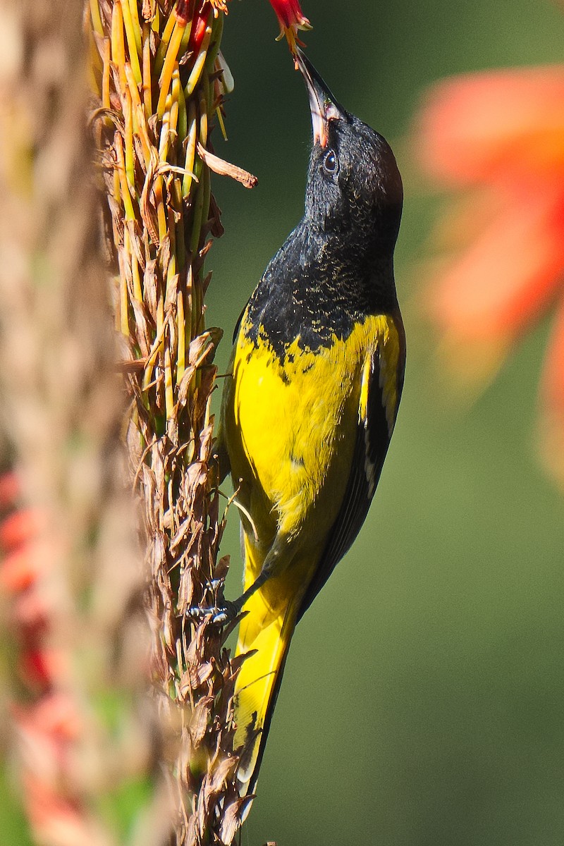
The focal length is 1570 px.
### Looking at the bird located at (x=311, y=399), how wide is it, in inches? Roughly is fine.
It measures about 2 inches.

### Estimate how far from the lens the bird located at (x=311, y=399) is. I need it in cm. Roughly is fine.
Depth: 43 centimetres.

